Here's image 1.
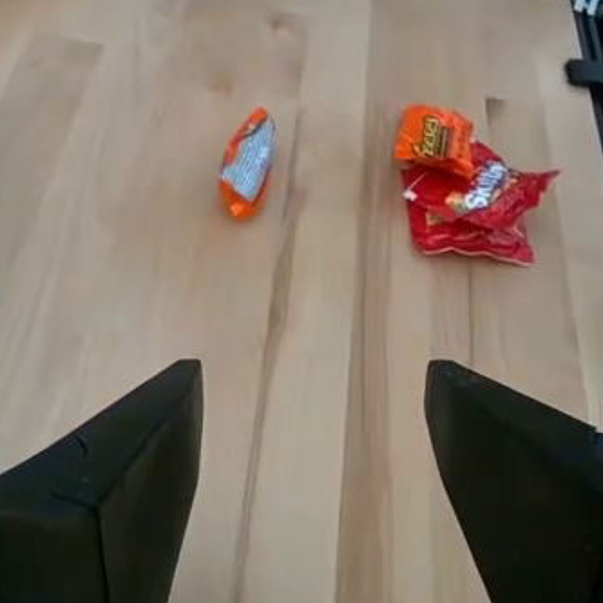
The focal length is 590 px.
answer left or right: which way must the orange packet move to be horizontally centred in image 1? left
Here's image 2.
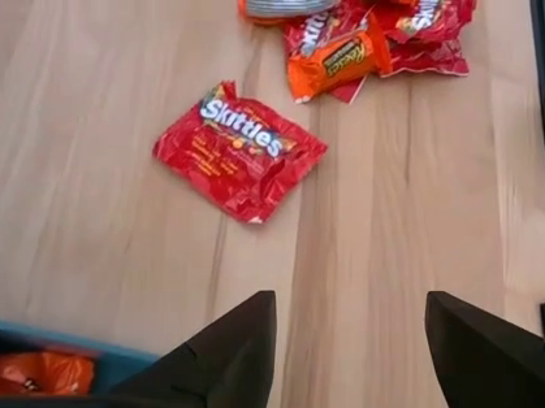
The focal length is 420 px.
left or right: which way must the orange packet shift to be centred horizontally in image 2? left
